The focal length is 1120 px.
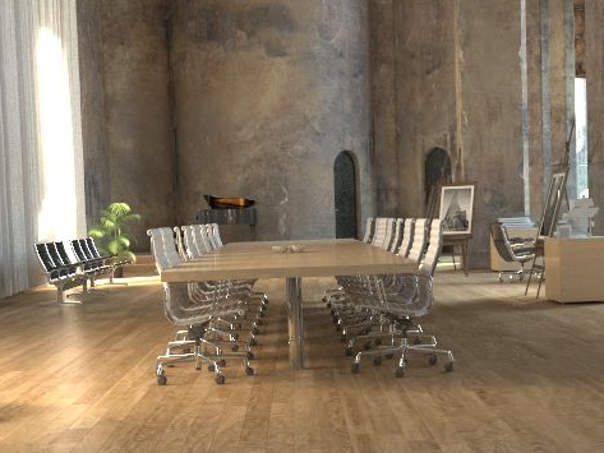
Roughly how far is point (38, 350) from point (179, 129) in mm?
18621

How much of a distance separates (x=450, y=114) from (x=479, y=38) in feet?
22.7

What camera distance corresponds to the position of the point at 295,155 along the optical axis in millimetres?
26588

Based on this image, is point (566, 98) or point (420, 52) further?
point (420, 52)

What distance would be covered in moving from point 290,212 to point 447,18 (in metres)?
5.92

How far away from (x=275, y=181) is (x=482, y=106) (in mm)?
7573

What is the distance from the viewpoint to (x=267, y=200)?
2656 centimetres

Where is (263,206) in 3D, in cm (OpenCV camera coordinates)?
(-90, -47, 2656)

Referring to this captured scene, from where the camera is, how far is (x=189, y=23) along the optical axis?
2734 cm

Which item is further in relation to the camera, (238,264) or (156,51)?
(156,51)

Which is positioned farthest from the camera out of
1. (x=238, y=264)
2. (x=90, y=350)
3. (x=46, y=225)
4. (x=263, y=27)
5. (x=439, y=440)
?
(x=263, y=27)

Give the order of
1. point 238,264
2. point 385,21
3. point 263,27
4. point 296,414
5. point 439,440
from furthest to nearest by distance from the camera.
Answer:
point 385,21, point 263,27, point 238,264, point 296,414, point 439,440

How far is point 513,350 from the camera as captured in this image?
334 inches

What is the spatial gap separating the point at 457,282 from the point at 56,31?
29.4 ft

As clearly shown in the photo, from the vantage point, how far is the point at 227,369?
314 inches

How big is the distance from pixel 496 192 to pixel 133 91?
10598 millimetres

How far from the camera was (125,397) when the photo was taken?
270 inches

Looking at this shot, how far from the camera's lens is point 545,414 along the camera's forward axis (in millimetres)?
5790

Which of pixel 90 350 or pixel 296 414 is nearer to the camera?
pixel 296 414

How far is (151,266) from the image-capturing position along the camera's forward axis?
78.9 feet

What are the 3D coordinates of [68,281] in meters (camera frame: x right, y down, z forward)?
(-3.22, 0.76, 15.49)

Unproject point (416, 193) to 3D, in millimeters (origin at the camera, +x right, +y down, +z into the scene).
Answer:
(2830, -803, 27719)

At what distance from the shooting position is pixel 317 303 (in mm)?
13763
